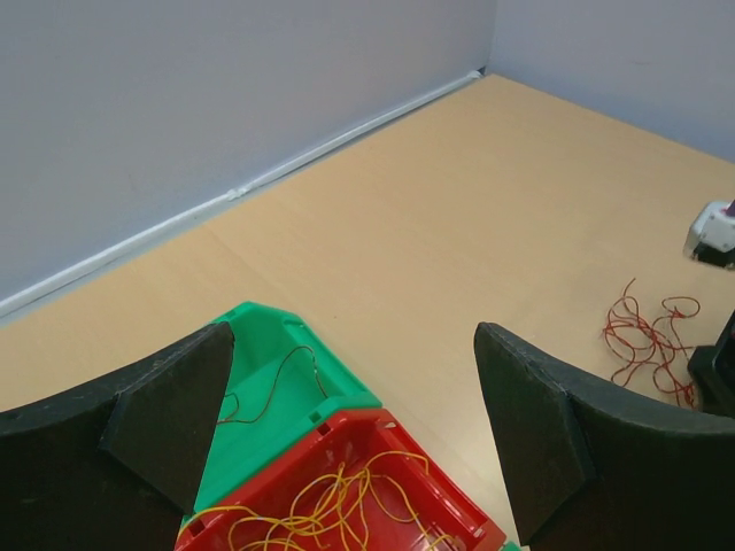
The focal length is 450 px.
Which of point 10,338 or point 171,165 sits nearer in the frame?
point 10,338

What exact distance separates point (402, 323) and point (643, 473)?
0.380m

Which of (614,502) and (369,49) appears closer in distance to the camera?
(614,502)

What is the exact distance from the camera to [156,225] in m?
0.540

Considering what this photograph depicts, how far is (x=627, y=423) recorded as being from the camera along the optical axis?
2.59 inches

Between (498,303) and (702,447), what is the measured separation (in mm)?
415

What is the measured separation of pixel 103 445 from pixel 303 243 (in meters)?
0.443

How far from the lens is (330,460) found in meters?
0.298

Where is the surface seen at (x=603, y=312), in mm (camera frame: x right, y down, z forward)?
(232, 31, 445)

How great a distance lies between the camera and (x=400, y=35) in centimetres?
64.9

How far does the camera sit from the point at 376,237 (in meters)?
0.521

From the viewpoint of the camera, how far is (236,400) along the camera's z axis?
0.379 metres

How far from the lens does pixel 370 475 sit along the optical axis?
32.2 cm

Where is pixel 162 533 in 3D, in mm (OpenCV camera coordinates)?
(-47, 57, 100)

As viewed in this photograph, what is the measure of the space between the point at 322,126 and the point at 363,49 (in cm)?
11.8

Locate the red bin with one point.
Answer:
[384,416]

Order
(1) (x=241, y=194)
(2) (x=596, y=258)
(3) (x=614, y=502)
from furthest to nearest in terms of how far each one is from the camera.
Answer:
(1) (x=241, y=194)
(2) (x=596, y=258)
(3) (x=614, y=502)

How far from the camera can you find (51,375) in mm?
400
